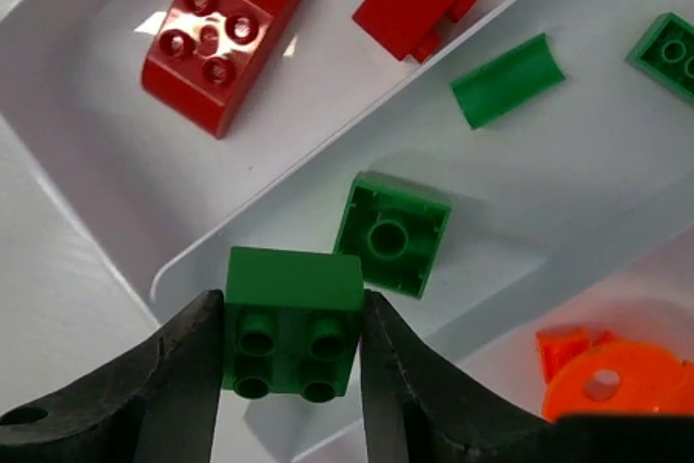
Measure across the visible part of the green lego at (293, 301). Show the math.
Actual span ≈ 3.3 cm
Opposite edges: (286, 392), (298, 252)
Span in the image = √((298 - 286)² + (392 - 252)²) = 141 px
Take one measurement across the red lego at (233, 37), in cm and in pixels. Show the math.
Actual span ≈ 3.3 cm
Opposite edges: (175, 3), (268, 58)
Span in the image = √((268 - 175)² + (58 - 3)²) = 108 px
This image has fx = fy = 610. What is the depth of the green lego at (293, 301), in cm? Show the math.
Distance from the camera = focal length × actual span / span in the image = 610 × 3.3 / 141 = 14.3 cm
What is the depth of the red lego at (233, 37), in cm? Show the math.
Distance from the camera = focal length × actual span / span in the image = 610 × 3.3 / 108 = 18.6 cm
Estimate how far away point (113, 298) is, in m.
0.25
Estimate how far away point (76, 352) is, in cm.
25.7
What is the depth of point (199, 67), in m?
0.20
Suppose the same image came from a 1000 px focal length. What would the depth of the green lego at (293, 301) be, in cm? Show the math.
Distance from the camera = focal length × actual span / span in the image = 1000 × 3.3 / 141 = 23.4 cm
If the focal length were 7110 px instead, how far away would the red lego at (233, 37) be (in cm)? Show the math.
Distance from the camera = focal length × actual span / span in the image = 7110 × 3.3 / 108 = 217.2 cm
